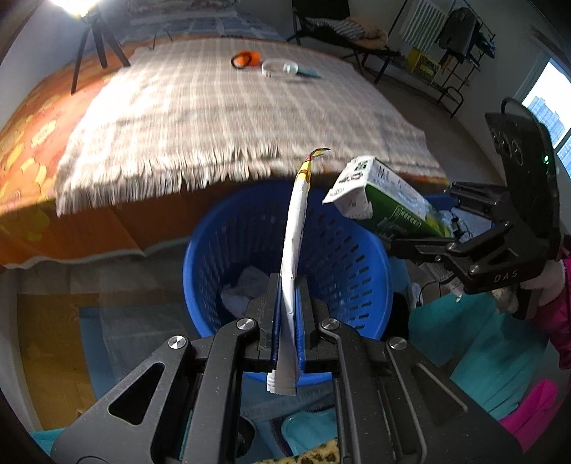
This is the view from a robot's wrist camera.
**Let me know the depth of the spot at pixel <130, 187>. I need it in centimeters.**
17.9 cm.

**How far away does the spot at pixel <187, 114> sit from the point where this was shot in centimeters?**
23.9 cm.

**The spot at pixel <353, 149> is how far from the camera in centimeters?**
29.3 cm.

